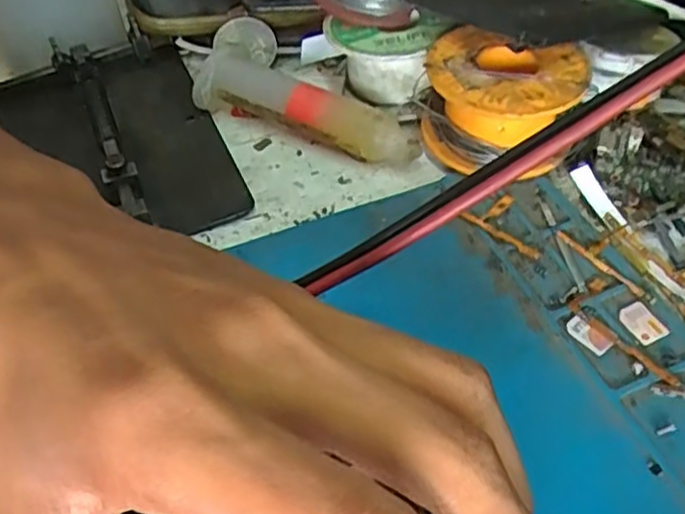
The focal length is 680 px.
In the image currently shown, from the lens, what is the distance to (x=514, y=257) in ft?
0.693

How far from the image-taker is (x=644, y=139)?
0.235m

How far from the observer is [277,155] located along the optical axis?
0.253 m

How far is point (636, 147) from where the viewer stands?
23.4 cm

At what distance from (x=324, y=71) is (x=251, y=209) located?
0.286 ft

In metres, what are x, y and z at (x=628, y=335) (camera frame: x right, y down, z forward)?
(0.079, 0.022, 0.190)

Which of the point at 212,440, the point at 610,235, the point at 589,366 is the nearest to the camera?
the point at 212,440

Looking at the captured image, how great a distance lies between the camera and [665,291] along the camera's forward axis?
200mm

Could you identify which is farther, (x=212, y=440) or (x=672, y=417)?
(x=672, y=417)

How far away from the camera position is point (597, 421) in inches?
6.85

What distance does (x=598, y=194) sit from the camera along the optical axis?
0.223 m

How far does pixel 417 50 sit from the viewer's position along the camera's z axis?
23.8cm

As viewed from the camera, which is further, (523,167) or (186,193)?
(186,193)

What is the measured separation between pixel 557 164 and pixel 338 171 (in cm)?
7.6

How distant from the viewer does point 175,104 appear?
26.8cm

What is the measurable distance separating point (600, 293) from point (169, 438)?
0.141 m

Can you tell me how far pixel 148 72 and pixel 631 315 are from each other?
0.214 metres

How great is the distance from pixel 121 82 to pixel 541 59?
17.1 cm

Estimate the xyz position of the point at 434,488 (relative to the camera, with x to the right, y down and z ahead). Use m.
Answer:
(0.016, 0.040, 0.120)

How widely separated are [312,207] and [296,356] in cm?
11.2

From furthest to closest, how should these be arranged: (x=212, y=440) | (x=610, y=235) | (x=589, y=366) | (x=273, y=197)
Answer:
1. (x=273, y=197)
2. (x=610, y=235)
3. (x=589, y=366)
4. (x=212, y=440)

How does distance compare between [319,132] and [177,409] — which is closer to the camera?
[177,409]

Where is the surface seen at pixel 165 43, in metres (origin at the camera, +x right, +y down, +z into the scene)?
(-0.077, -0.093, 0.293)
